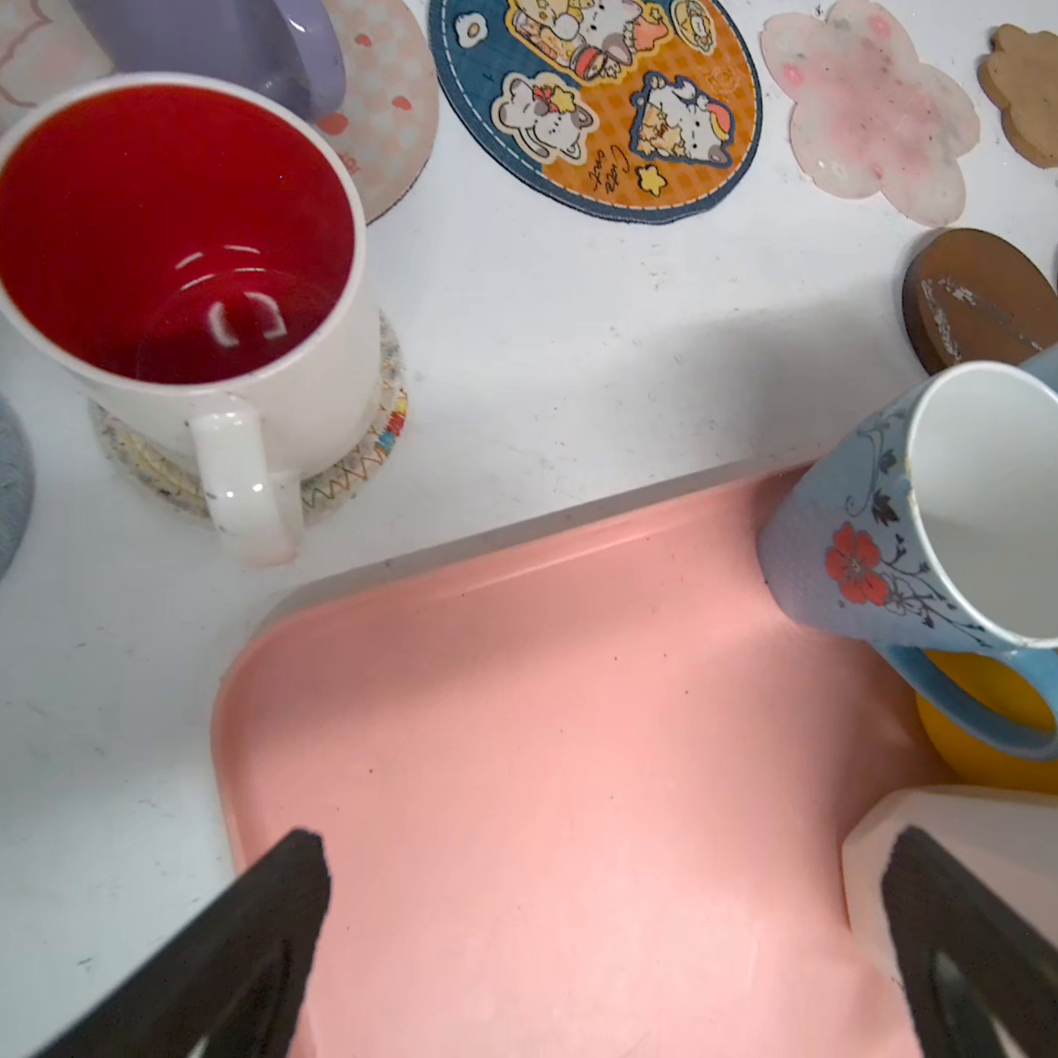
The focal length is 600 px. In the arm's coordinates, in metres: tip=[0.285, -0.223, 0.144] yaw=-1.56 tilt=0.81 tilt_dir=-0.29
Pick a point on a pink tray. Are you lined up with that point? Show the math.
Pink tray: at (578, 758)
Spot straight below the gripper: (496, 772)
Gap right in the image ≈ 0.031 m
Gap up in the image ≈ 0.004 m
Image right, in the arm's axes = (cos(yaw), sin(yaw)) = (cos(-1.56), sin(-1.56)) = (0.011, -1.000)
Image up, in the arm's axes = (-sin(yaw), cos(yaw)) = (1.000, 0.011)
Move = gap right * image right + gap up * image up = 0.031 * (0.011, -1.000) + 0.004 * (1.000, 0.011) = (0.004, -0.031) m
Target = tip + move = (0.285, -0.223) + (0.004, -0.031) = (0.289, -0.254) m
Length of the move = sqrt(0.004^2 + (-0.031)^2) = 0.031 m
Lined up (within 0.02 m)? 0.031 >= 0.02, so no
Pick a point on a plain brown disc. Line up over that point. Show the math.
Plain brown disc: at (984, 310)
Spot straight below the gripper: (496, 772)
Gap right in the image ≈ 0.259 m
Gap up in the image ≈ 0.219 m
Image right, in the arm's axes = (cos(yaw), sin(yaw)) = (cos(-1.56), sin(-1.56)) = (0.011, -1.000)
Image up, in the arm's axes = (-sin(yaw), cos(yaw)) = (1.000, 0.011)
Move = gap right * image right + gap up * image up = 0.259 * (0.011, -1.000) + 0.219 * (1.000, 0.011) = (0.222, -0.257) m
Target = tip + move = (0.285, -0.223) + (0.222, -0.257) = (0.507, -0.480) m
Length of the move = sqrt(0.222^2 + (-0.257)^2) = 0.340 m
Already lined up (within 0.02 m)? 0.340 >= 0.02, so no
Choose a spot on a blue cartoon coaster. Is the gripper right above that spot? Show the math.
Blue cartoon coaster: at (607, 97)
Spot straight below the gripper: (496, 772)
Gap right in the image ≈ 0.042 m
Gap up in the image ≈ 0.303 m
Image right, in the arm's axes = (cos(yaw), sin(yaw)) = (cos(-1.56), sin(-1.56)) = (0.011, -1.000)
Image up, in the arm's axes = (-sin(yaw), cos(yaw)) = (1.000, 0.011)
Move = gap right * image right + gap up * image up = 0.042 * (0.011, -1.000) + 0.303 * (1.000, 0.011) = (0.303, -0.039) m
Target = tip + move = (0.285, -0.223) + (0.303, -0.039) = (0.588, -0.262) m
Length of the move = sqrt(0.303^2 + (-0.039)^2) = 0.305 m
Lined up (within 0.02 m)? 0.305 >= 0.02, so no
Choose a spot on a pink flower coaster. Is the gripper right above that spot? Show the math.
Pink flower coaster: at (883, 119)
Spot straight below the gripper: (496, 772)
Gap right in the image ≈ 0.217 m
Gap up in the image ≈ 0.341 m
Image right, in the arm's axes = (cos(yaw), sin(yaw)) = (cos(-1.56), sin(-1.56)) = (0.011, -1.000)
Image up, in the arm's axes = (-sin(yaw), cos(yaw)) = (1.000, 0.011)
Move = gap right * image right + gap up * image up = 0.217 * (0.011, -1.000) + 0.341 * (1.000, 0.011) = (0.343, -0.213) m
Target = tip + move = (0.285, -0.223) + (0.343, -0.213) = (0.628, -0.436) m
Length of the move = sqrt(0.343^2 + (-0.213)^2) = 0.404 m
Lined up (within 0.02 m)? 0.404 >= 0.02, so no
